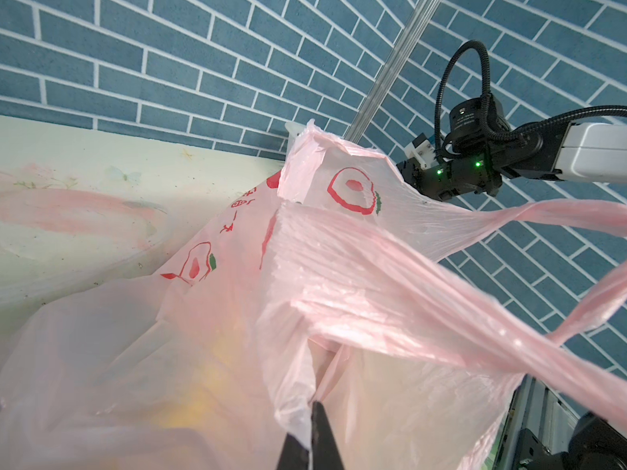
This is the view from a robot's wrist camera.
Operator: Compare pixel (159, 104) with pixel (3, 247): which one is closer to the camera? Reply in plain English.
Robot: Pixel (3, 247) is closest.
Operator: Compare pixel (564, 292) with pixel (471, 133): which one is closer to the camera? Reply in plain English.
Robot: Pixel (471, 133) is closest.
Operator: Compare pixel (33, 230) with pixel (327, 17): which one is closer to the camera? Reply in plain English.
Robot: Pixel (33, 230) is closest.
